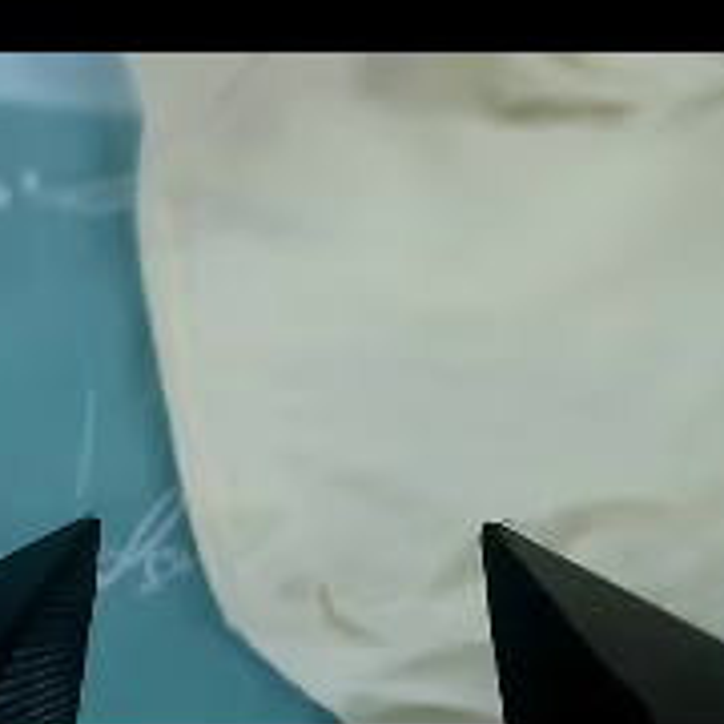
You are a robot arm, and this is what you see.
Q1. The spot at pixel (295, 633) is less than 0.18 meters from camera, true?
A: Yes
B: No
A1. B

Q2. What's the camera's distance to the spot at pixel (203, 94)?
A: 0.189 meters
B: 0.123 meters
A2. A

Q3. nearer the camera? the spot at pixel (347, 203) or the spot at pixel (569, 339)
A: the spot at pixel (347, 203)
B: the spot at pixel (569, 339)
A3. A

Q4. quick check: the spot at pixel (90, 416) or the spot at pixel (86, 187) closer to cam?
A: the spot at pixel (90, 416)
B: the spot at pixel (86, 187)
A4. B

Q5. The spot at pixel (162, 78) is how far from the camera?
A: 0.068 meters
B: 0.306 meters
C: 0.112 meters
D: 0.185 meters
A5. D

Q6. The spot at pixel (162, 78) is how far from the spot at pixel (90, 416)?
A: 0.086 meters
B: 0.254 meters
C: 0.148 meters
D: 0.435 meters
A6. A

